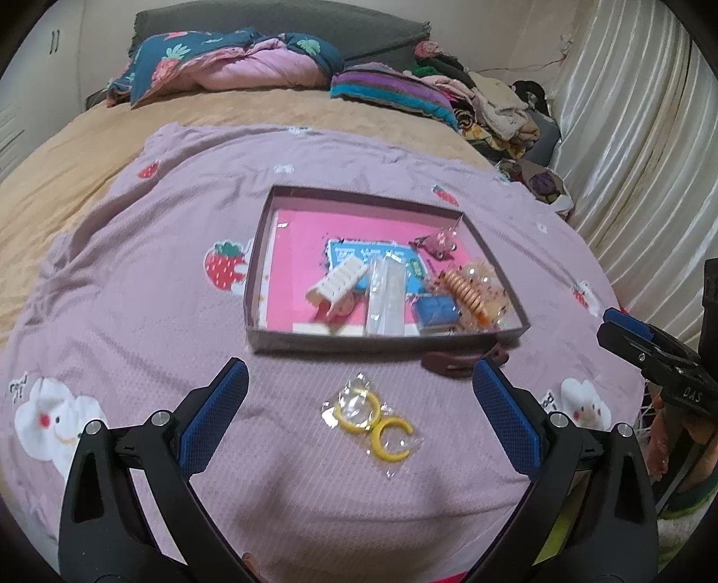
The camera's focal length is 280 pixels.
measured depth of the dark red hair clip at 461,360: 244 millimetres
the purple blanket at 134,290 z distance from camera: 222 millimetres
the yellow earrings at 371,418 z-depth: 205 millimetres
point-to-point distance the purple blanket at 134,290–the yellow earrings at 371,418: 267 millimetres
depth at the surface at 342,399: 215 millimetres
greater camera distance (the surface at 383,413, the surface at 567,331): the surface at 567,331
